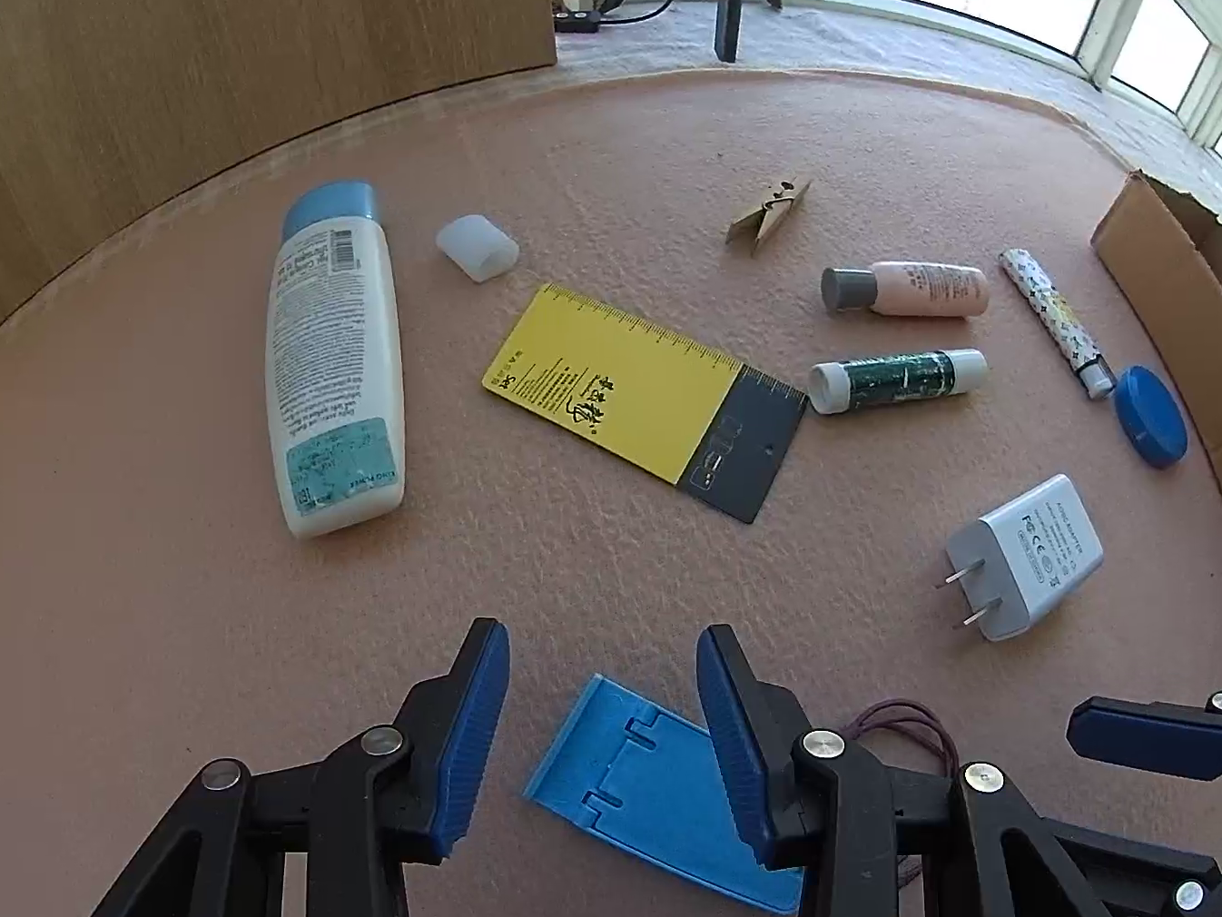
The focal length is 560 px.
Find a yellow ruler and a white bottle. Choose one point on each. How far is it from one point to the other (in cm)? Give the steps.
Yellow ruler: pixel (667, 403), depth ≈ 16.7 cm
White bottle: pixel (334, 361), depth ≈ 14.8 cm
Difference across the image ≈ 9.9 cm
Depth difference = 16.7 - 14.8 = 1.9 cm
Straight-line distance = √(difference across the image² + depth difference²) = √(9.9² + 1.9²) = 10.1 cm
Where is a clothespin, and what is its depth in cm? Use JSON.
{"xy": [783, 193], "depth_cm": 19.8}
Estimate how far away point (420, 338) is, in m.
0.181
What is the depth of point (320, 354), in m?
0.148
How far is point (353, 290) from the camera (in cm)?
15.9
